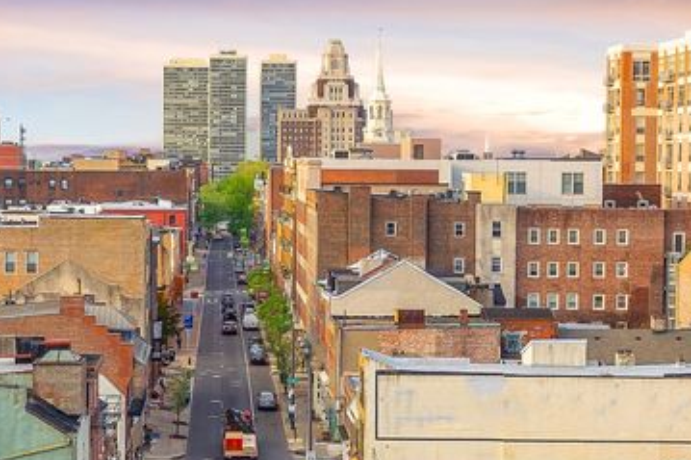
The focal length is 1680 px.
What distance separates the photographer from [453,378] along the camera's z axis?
77270 millimetres

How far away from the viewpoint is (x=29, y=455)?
55179 mm

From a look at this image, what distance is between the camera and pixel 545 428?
7702cm

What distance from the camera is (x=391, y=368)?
3043 inches

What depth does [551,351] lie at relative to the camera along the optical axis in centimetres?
8048

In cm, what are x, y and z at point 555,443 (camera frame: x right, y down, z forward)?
(955, 975, 7712)

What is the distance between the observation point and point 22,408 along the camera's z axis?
5511 centimetres

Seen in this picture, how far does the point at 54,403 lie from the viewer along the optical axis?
60.8 meters

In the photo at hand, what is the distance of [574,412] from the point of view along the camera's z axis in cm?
7721

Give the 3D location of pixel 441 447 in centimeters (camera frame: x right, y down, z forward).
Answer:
(441, 996, 7715)

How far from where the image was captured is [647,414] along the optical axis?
77.2 meters
